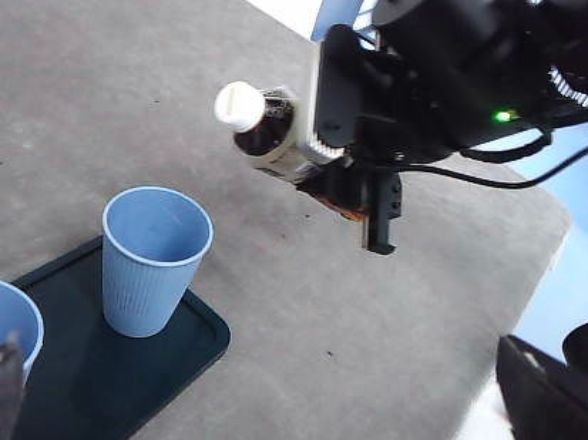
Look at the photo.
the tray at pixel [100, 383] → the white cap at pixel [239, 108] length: 0.261 m
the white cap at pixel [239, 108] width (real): 0.029 m
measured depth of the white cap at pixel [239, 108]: 0.373 m
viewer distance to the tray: 0.504 m
